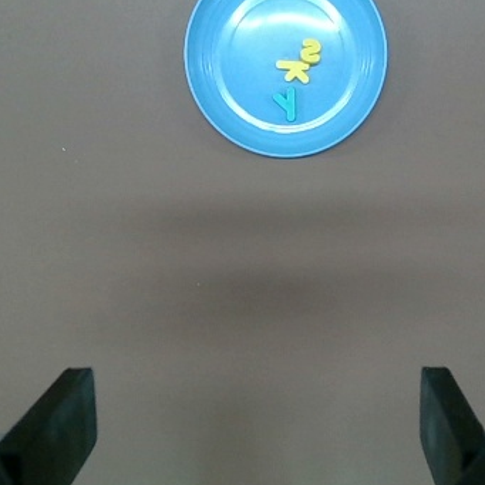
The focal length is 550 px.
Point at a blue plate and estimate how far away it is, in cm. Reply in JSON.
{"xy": [285, 36], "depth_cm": 54.9}
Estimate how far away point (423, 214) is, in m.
0.587
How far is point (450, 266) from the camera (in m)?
0.596
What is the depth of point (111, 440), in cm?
62.8
